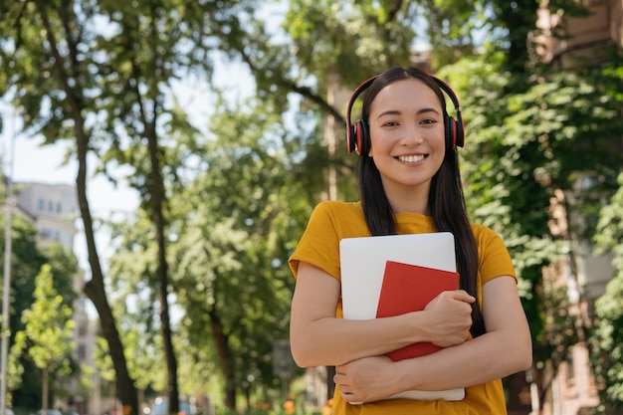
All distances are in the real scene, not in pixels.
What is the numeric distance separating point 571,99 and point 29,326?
33467mm

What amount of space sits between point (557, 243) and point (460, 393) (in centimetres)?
1366

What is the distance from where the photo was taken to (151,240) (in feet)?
96.9

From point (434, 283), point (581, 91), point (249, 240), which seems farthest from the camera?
point (249, 240)

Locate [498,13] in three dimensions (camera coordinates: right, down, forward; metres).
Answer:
(3.35, -3.48, 17.55)

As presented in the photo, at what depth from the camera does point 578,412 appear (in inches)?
1065

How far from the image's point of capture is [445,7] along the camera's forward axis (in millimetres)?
20500

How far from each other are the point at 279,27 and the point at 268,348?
15.0 m

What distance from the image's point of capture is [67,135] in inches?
700

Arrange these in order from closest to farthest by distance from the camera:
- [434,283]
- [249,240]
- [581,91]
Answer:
[434,283], [581,91], [249,240]

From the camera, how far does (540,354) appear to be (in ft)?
62.8

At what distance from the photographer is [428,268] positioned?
2373 mm

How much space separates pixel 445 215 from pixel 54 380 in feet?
183

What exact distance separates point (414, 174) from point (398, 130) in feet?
0.41

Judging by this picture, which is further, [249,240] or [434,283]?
[249,240]

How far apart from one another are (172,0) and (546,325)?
9.82 meters

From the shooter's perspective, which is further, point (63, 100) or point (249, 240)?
point (249, 240)

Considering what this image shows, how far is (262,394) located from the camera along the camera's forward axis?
38.3 metres

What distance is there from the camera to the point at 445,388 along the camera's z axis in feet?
7.63

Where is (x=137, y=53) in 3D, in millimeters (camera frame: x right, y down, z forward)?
(-3159, -2806, 17781)

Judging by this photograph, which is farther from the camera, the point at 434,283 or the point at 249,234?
the point at 249,234

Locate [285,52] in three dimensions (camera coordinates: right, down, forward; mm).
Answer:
(-598, -3522, 22172)

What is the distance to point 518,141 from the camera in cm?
1589
